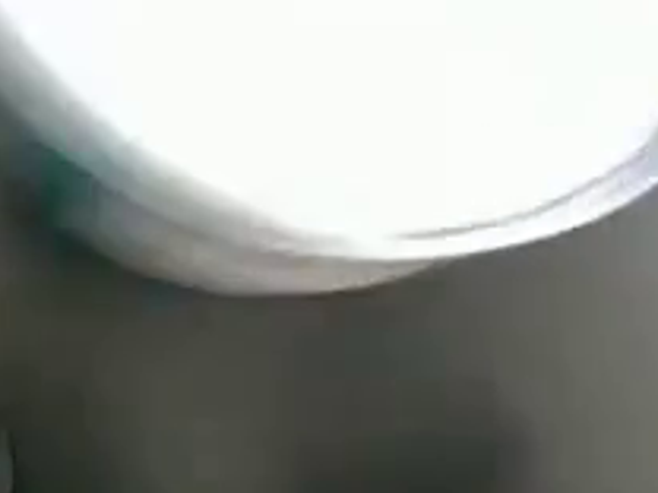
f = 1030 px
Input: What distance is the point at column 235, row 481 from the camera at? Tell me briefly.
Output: The camera is 5 inches from the point at column 235, row 481.
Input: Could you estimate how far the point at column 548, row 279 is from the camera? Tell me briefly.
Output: The depth is 5 inches.
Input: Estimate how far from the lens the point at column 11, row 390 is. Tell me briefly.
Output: 4 inches or so.
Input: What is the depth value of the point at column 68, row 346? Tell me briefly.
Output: 5 inches.
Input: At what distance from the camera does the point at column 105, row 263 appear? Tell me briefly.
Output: Somewhere near 5 inches.
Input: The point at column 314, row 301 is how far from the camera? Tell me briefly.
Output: 5 inches, roughly.
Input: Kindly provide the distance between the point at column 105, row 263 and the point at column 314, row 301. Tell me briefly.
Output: Roughly 1 inch in a straight line.
